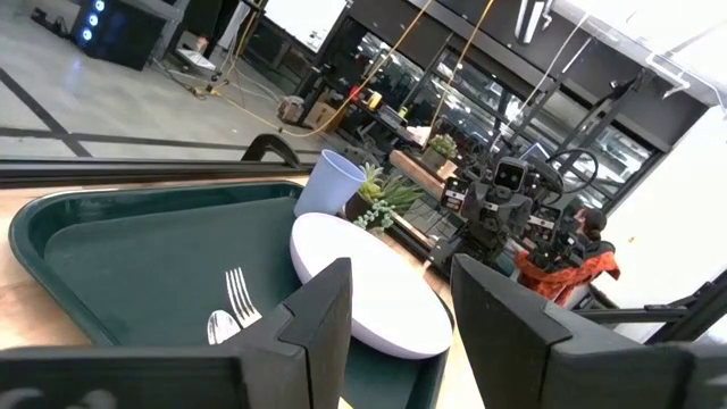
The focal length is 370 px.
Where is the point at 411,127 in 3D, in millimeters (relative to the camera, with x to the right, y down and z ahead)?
(503, -907, 4134)

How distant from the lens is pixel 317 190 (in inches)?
21.70

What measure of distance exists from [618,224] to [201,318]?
4.364 metres

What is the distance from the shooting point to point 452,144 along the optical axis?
2.379 meters

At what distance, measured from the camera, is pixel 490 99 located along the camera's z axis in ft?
12.925

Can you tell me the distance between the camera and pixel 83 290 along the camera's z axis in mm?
258

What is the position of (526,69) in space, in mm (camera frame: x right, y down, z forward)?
(1660, -1443, 3802)

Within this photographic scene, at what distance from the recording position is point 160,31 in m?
3.244

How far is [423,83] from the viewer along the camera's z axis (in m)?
4.100

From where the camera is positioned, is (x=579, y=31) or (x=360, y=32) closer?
(x=579, y=31)

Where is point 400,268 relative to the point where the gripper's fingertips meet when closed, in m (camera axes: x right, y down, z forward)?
(0.043, 0.077, 0.478)

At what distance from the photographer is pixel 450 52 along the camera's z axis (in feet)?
13.053

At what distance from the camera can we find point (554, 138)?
3.772 m

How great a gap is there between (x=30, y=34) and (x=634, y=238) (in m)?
5.449

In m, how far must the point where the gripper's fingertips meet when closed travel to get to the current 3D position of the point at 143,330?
0.238

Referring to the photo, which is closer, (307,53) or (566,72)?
(566,72)

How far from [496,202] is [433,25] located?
394.9 cm

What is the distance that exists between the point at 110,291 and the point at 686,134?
15.179ft

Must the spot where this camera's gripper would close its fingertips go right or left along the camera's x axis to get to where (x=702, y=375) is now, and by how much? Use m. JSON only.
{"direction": "right", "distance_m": 0.023}

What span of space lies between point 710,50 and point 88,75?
16.834 feet

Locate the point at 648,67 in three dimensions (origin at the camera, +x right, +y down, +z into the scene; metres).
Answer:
(2.671, -1.340, 3.455)

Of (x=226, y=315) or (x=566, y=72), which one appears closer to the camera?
(x=226, y=315)

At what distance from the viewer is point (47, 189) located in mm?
315

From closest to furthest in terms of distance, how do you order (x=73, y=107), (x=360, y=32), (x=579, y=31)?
(x=73, y=107), (x=579, y=31), (x=360, y=32)

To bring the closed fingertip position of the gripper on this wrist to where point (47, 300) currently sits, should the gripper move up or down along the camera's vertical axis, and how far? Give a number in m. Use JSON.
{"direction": "down", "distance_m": 0.041}

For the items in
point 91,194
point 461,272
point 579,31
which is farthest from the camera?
point 579,31

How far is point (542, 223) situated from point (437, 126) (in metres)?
3.714
